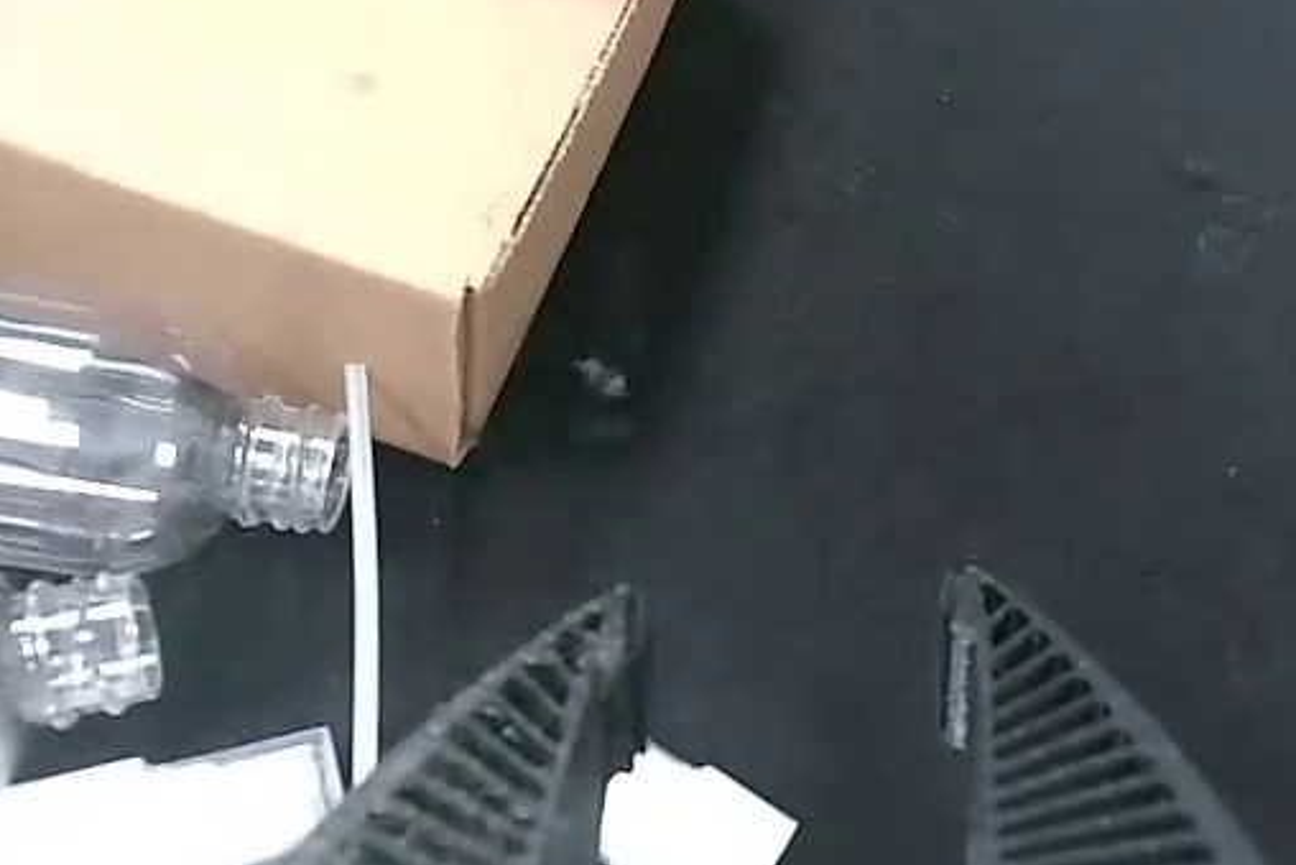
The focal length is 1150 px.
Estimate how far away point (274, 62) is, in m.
0.225
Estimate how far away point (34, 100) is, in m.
0.211
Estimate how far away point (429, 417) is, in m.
0.176
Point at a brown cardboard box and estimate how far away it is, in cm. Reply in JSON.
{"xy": [299, 108], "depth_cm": 22.2}
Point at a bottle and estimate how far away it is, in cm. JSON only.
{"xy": [100, 452], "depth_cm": 15.6}
